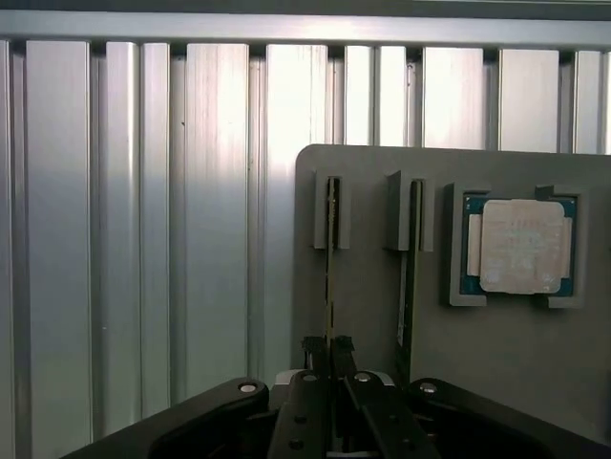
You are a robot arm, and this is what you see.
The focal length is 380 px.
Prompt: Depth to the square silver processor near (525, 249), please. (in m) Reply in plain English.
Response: Seen from the camera, the square silver processor near (525, 249) lies at a depth of 0.172 m.

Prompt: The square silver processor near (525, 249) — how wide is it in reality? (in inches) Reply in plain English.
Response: The square silver processor near (525, 249) measures 1.7 in across.

